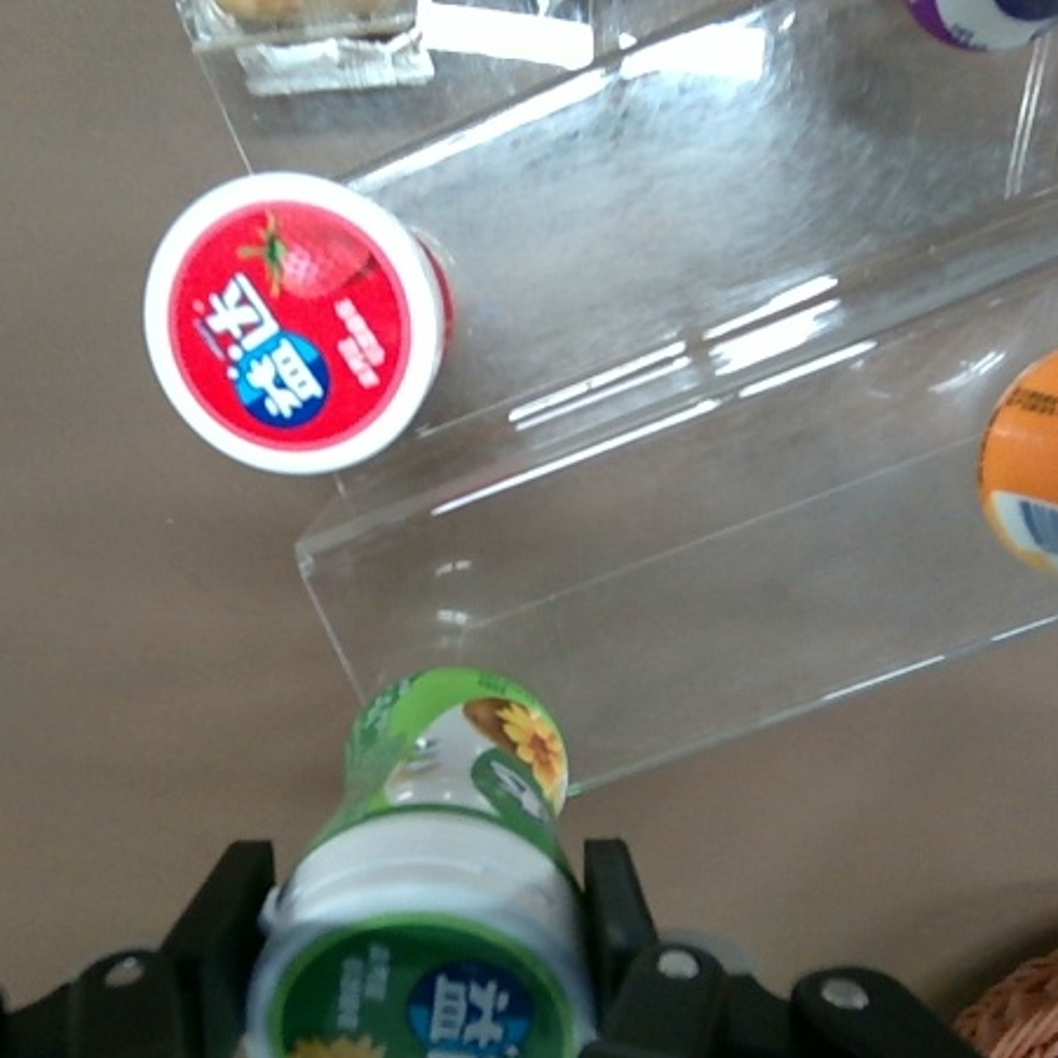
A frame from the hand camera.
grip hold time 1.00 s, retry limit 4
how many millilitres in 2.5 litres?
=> 2500 ml
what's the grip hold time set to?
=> 1.00 s
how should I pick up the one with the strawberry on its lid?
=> Grip it gently around the sides below the white rim and lift straight up.
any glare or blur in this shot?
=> Bright glare on clear plastic, slightly soft focus
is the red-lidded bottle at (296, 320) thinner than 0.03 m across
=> No.
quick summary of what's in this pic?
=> A black gripper is at a green and white container, near a clear plastic stand with other colourful packaged items on and around it.
